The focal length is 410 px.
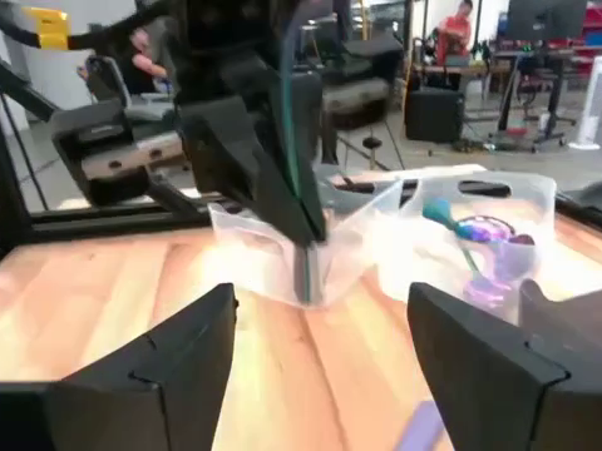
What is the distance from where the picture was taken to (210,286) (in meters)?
0.411

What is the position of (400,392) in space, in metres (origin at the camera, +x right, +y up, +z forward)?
(0.068, -0.114, 0.277)

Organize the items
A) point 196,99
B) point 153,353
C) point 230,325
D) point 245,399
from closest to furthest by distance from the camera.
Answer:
point 153,353, point 230,325, point 196,99, point 245,399

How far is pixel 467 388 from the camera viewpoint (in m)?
0.080

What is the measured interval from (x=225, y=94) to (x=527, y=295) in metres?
0.205

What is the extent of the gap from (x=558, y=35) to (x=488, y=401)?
4.661 m

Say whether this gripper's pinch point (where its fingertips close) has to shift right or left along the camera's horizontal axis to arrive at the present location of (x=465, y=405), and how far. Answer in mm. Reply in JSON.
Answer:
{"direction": "right", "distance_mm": 25}

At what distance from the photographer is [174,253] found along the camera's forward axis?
1.569 feet

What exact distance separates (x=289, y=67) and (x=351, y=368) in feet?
0.701

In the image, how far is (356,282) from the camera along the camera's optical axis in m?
0.409

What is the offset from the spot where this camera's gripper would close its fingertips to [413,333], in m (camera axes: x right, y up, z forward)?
(0.021, -0.009, -0.005)

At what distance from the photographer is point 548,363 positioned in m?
0.065

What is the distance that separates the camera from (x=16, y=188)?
49.7 cm

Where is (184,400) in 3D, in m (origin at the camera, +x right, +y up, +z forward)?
(-0.019, -0.029, 0.066)

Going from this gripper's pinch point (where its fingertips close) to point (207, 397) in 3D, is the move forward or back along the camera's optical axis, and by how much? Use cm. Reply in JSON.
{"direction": "back", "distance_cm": 3.1}

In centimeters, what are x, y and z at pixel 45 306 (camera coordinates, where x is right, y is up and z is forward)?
(-24.6, -7.8, 38.2)

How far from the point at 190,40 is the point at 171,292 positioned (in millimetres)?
269

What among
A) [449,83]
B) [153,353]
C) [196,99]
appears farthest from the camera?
[449,83]

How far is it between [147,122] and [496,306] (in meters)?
0.277

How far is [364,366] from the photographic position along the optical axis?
0.302m

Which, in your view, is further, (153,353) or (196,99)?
(196,99)

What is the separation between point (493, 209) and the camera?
1.577 feet

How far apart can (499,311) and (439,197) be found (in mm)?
195

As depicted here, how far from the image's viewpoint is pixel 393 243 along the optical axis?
350 mm

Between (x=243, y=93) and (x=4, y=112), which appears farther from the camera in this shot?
(x=4, y=112)

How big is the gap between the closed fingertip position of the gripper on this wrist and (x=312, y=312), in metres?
0.261

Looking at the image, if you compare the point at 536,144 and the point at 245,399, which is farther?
the point at 536,144
